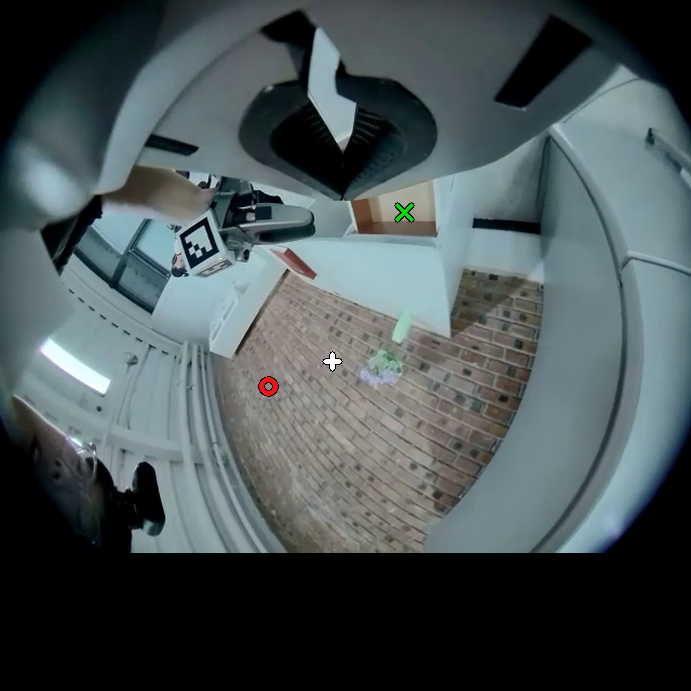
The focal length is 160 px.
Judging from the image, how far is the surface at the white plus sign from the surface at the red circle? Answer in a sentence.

The direct distance between the surface at the white plus sign and the surface at the red circle works out to 73.6 centimeters.

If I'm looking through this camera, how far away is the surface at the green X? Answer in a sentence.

Along the camera's viewing axis, the surface at the green X is 54.0 centimeters out.

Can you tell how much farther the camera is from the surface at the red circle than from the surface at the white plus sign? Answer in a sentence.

The surface at the red circle is farther from the camera than the surface at the white plus sign by 18.6 centimeters.

